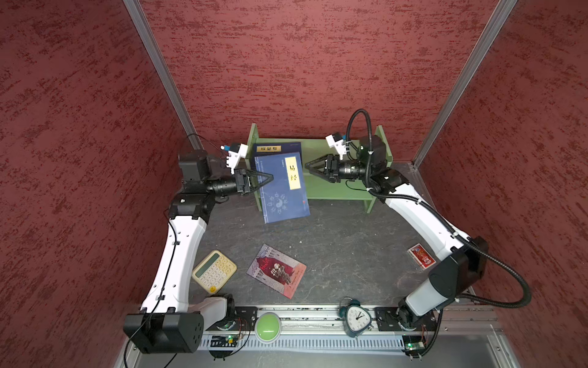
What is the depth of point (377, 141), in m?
0.569
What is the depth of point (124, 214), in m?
0.698
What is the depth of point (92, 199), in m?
0.597
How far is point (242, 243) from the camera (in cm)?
92.9
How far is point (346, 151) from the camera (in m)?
0.673
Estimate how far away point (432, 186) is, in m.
1.152
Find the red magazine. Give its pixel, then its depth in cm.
(277, 272), 84.8 cm
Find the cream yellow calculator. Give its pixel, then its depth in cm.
(216, 270), 83.7 cm
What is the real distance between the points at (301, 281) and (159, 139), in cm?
78.4
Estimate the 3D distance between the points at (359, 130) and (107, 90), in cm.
97.1
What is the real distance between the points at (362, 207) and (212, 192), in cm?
72.6
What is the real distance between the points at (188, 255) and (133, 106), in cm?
60.1
